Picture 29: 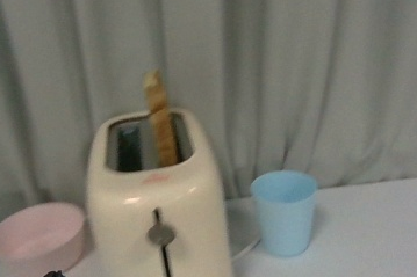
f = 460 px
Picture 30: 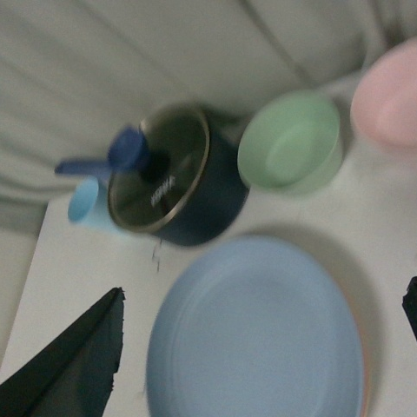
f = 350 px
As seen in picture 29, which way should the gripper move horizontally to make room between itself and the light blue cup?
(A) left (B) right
A
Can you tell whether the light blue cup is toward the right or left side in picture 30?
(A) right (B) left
B
